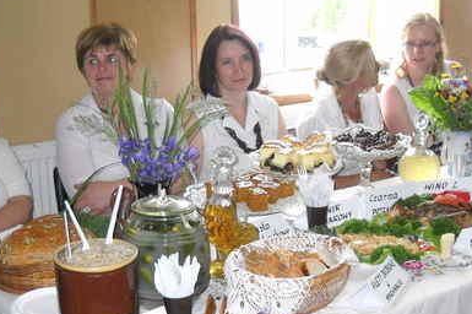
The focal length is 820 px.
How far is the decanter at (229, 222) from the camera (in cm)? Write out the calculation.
Edge pixels: (228, 149), (215, 278)
Actual size ≈ 34.8 cm
Apparent size = √((228 − 215)² + (278 − 149)²) = 130 px
Distance = focal length × actual size ÷ apparent size = 820 × 34.8 ÷ 130 = 219.5 cm
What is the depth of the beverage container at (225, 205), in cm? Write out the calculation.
Edge pixels: (226, 149), (216, 278)
Actual size ≈ 34.7 cm
Apparent size = √((226 − 216)² + (278 − 149)²) = 129 px
Distance = focal length × actual size ÷ apparent size = 820 × 34.7 ÷ 129 = 220.6 cm
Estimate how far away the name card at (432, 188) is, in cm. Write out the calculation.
Edge pixels: (399, 191), (456, 187)
Actual size ≈ 19.7 cm
Apparent size = √((456 − 399)² + (191 − 187)²) = 57 px
Distance = focal length × actual size ÷ apparent size = 820 × 19.7 ÷ 57 = 283.4 cm
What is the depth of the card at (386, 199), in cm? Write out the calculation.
Edge pixels: (366, 198), (403, 184)
Actual size ≈ 13.8 cm
Apparent size = √((403 − 366)² + (198 − 184)²) = 40 px
Distance = focal length × actual size ÷ apparent size = 820 × 13.8 ÷ 40 = 282.9 cm
